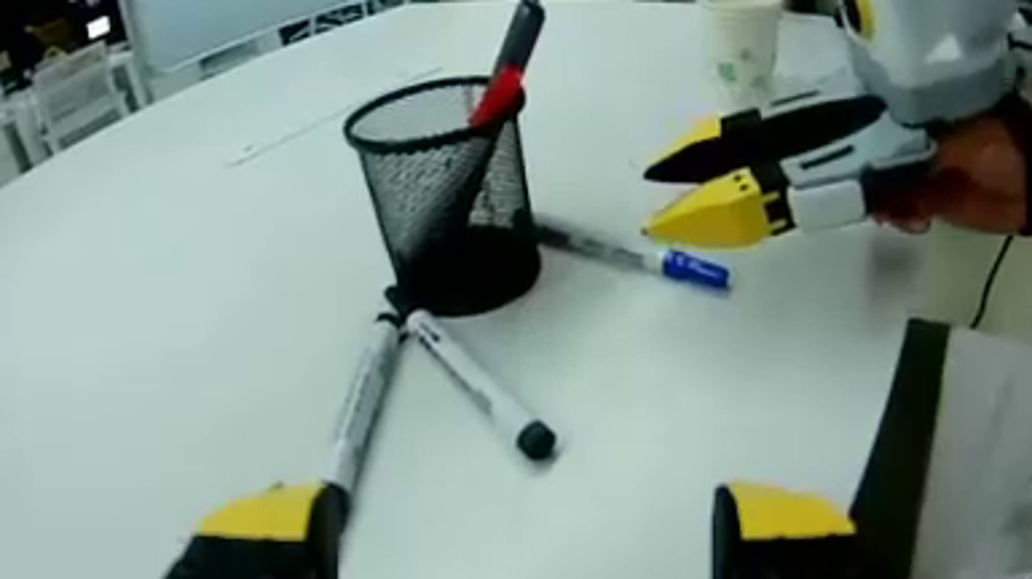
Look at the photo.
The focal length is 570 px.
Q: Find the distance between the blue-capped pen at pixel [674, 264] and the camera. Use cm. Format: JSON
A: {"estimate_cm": 28}
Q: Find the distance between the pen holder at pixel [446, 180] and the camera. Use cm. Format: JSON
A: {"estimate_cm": 24}
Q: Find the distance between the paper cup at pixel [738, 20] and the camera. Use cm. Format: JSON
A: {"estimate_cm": 41}
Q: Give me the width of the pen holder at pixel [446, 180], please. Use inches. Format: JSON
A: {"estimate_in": 3}
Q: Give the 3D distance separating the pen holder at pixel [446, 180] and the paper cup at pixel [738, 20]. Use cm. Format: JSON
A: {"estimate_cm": 30}
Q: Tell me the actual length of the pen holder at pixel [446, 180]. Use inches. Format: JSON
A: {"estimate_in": 5}
